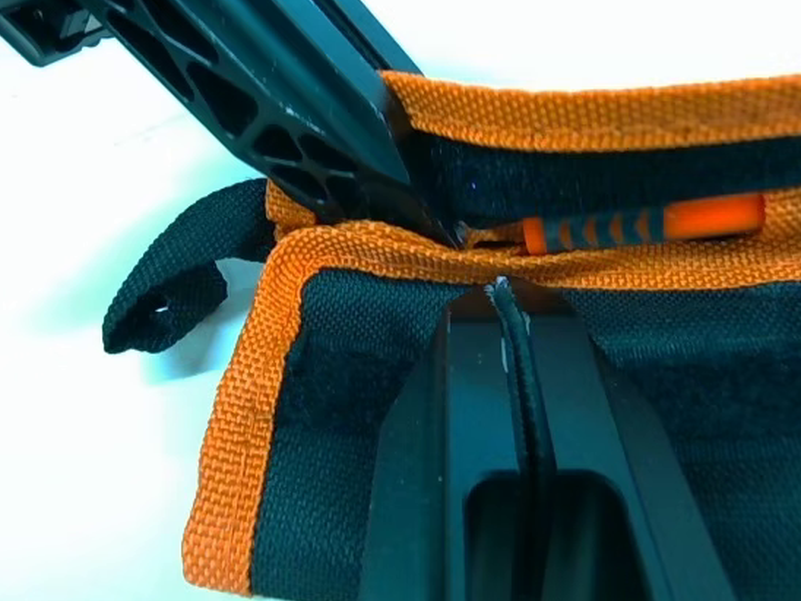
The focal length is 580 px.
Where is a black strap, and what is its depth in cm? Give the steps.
Location: (173, 287)
Opposite edges: (158, 237), (221, 301)
Size in pixels = √((221 − 158)² + (301 − 237)²) = 90 px
True size ≈ 1.7 cm
Distance = focal length × true size / size in pixels = 580 × 1.7 / 90 = 11.0 cm
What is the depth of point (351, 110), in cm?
9.1
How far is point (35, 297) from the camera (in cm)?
12.9
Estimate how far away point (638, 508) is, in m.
0.055
